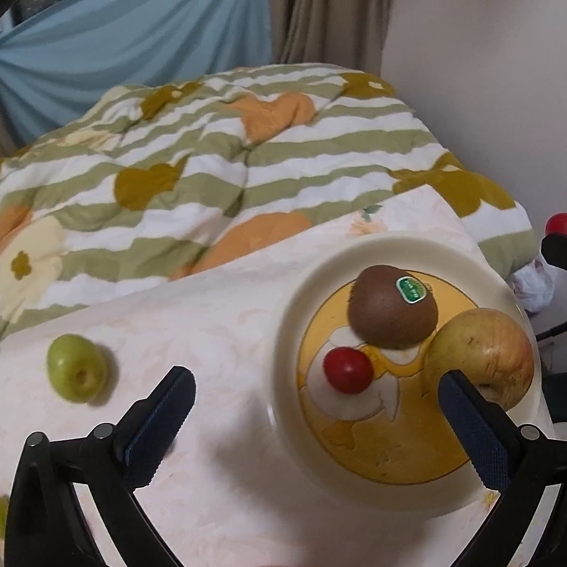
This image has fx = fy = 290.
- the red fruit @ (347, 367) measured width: 30 millimeters
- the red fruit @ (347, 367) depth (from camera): 165 millimeters
